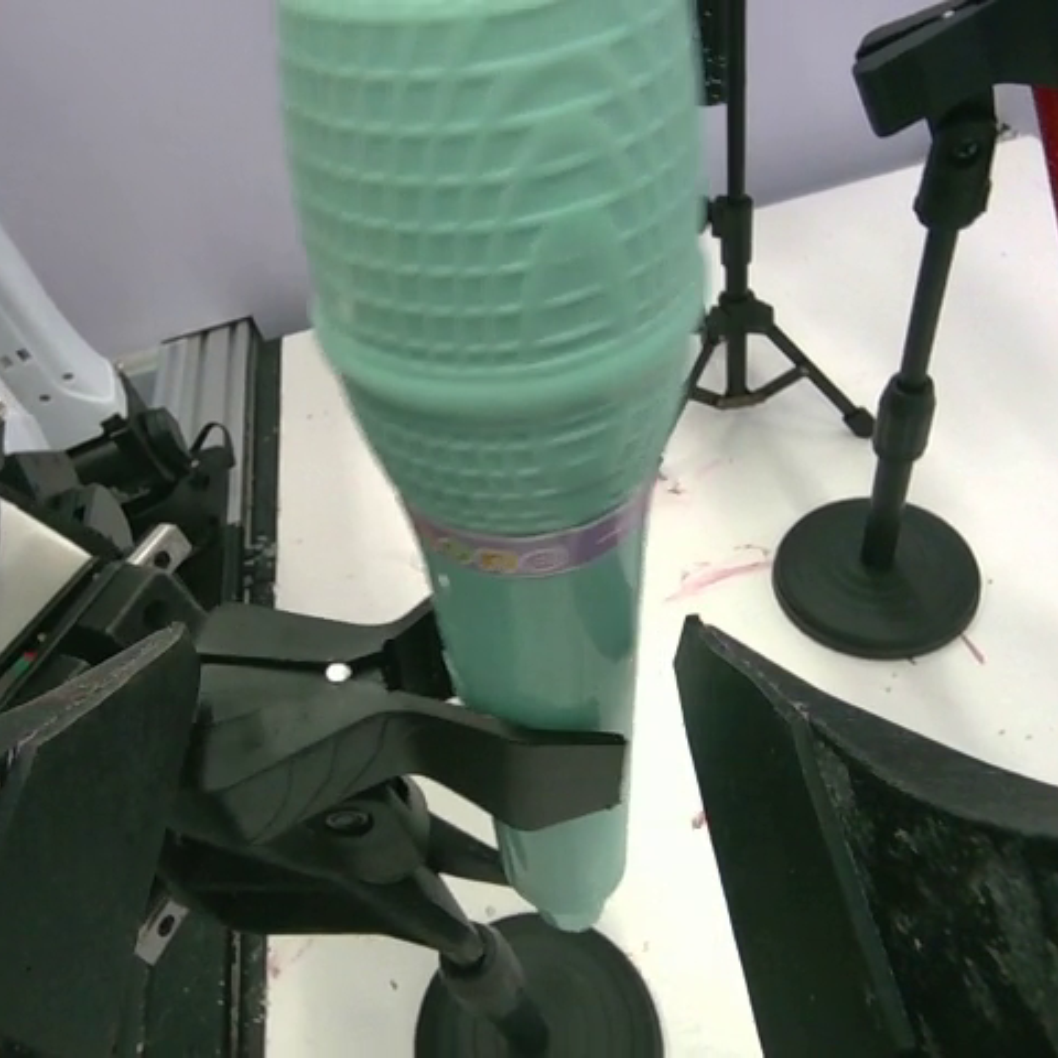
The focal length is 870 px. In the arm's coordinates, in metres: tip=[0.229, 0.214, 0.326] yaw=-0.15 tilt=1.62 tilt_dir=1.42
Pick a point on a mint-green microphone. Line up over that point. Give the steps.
Mint-green microphone: pixel (497, 153)
Spot straight below the gripper: (435, 648)
Offset right in the image ≈ 0.025 m
Offset up in the image ≈ -0.007 m, ignoring height (the point only appears above the landing spot because of the viewpoint)
Image right, in the arm's axes = (cos(yaw), sin(yaw)) = (cos(-0.15), sin(-0.15)) = (0.989, -0.149)
Image up, in the arm's axes = (-sin(yaw), cos(yaw)) = (0.149, 0.989)
Move = offset right · image right + offset up · image up = 0.025 · (0.989, -0.149) + (-0.007) · (0.149, 0.989) = (0.024, -0.011) m
New position = tip + move = (0.229, 0.214) + (0.024, -0.011) = (0.253, 0.203) m
Distance to move = √(0.024² + (-0.011)²) = 0.026 m
Lined up before the move (within 0.02 m)? 0.026 ≥ 0.02, so no
